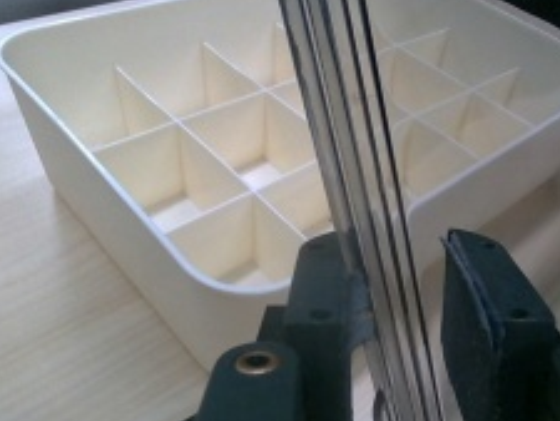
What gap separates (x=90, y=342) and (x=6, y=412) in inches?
1.59

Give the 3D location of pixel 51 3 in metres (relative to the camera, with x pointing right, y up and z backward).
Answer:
(-0.692, 0.631, -1.787)

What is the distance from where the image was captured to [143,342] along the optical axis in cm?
24.7

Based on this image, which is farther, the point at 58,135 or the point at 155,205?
the point at 155,205

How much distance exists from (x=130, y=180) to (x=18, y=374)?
0.340 feet

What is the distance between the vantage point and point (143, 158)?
11.12 inches

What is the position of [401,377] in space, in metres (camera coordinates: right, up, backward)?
(0.021, -0.028, -0.088)

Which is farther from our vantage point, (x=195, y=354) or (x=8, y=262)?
(x=8, y=262)

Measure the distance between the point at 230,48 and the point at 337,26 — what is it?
0.302 meters

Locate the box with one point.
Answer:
(105,230)

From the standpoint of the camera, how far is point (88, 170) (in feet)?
0.754

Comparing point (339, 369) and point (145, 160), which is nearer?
point (339, 369)

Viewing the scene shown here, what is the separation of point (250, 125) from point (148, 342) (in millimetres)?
136

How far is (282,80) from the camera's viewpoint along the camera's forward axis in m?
0.392

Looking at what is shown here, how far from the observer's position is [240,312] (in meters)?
0.184

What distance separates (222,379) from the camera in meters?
0.066

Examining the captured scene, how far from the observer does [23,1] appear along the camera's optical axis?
1782 millimetres

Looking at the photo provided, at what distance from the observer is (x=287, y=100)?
12.77 inches
